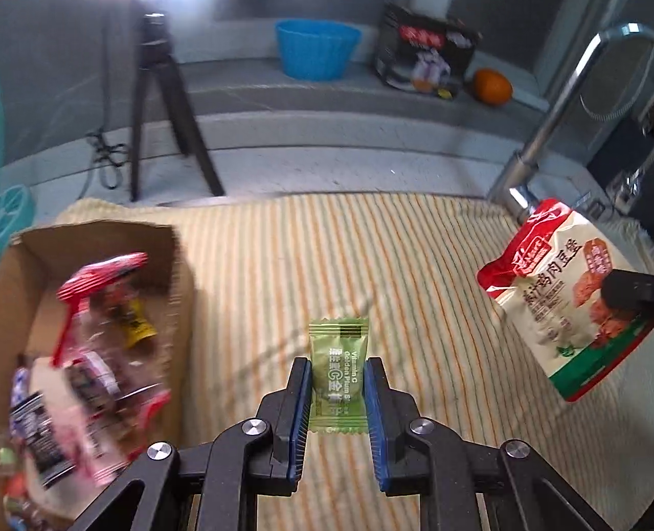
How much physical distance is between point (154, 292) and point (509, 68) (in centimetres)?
70.7

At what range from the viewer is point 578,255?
0.408 feet

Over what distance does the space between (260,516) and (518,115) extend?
629 millimetres

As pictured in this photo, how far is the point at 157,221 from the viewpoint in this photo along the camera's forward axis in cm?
26.2

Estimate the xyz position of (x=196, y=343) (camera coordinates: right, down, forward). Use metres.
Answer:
(-0.090, 0.052, 0.198)

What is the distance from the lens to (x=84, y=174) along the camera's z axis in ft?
1.082

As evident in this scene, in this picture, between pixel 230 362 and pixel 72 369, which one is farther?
pixel 230 362

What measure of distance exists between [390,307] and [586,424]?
233mm

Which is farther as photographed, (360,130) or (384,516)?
(360,130)

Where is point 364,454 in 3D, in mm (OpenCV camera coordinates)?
(23, 120, 174)

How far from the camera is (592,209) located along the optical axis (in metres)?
0.390

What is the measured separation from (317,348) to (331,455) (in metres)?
0.098

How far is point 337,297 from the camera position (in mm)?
235

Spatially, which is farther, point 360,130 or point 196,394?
point 360,130

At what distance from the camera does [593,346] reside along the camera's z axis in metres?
0.115

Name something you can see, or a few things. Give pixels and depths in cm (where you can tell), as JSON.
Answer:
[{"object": "red-and-cream snack pouch", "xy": [561, 299], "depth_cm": 13.0}, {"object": "cardboard box", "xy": [175, 273]}, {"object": "small green candy packet", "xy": [337, 374], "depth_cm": 12.0}, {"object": "striped cloth", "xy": [421, 314], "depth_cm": 23.5}]

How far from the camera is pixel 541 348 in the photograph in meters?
0.141

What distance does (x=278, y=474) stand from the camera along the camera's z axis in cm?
6.4
